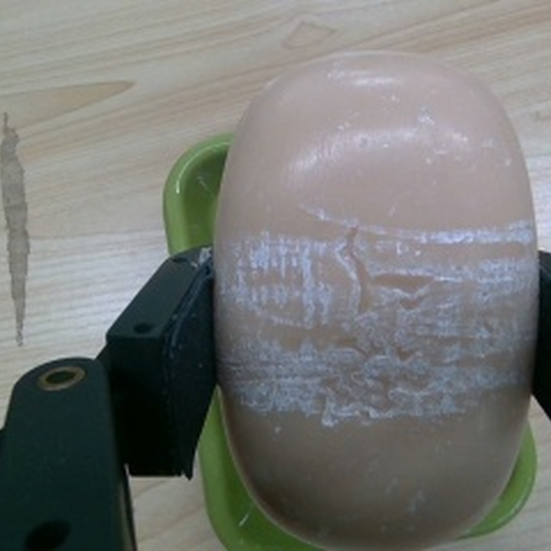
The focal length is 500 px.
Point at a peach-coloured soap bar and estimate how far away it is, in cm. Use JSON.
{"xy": [375, 233], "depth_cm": 7.3}
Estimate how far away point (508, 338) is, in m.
0.076
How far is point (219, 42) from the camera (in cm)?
20.3
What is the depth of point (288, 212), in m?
0.075
